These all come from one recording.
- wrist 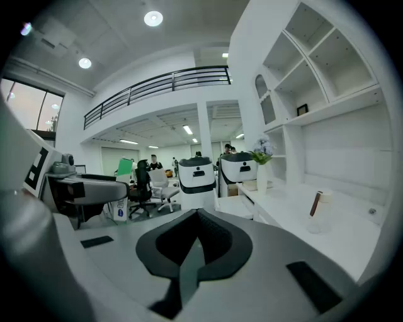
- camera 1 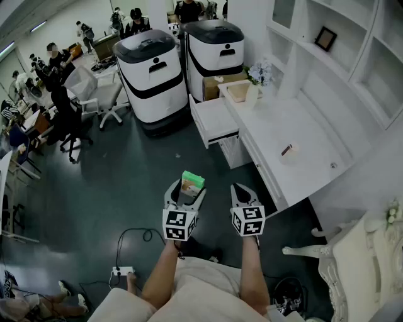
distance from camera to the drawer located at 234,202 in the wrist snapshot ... 3ft
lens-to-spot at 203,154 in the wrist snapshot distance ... 7ft
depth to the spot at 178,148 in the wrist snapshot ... 16ft
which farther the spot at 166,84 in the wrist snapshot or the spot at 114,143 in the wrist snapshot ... the spot at 114,143 in the wrist snapshot
